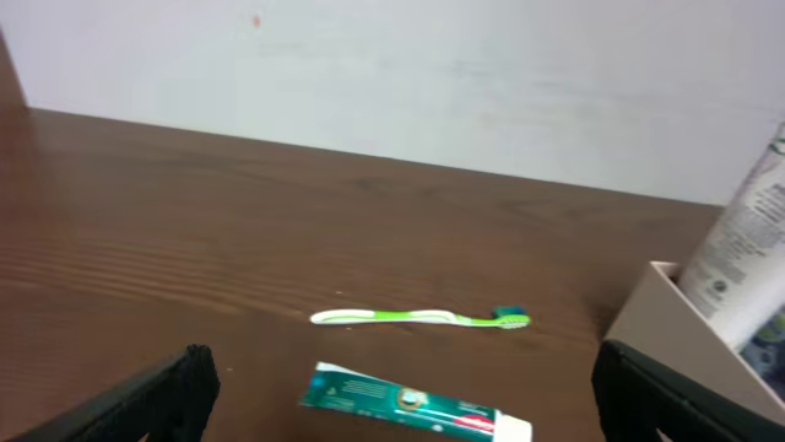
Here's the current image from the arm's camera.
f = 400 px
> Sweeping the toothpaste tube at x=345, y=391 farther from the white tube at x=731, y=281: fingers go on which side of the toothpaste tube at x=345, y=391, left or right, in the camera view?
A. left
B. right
B.
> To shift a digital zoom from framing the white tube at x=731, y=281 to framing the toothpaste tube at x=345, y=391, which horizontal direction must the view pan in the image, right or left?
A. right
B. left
B.
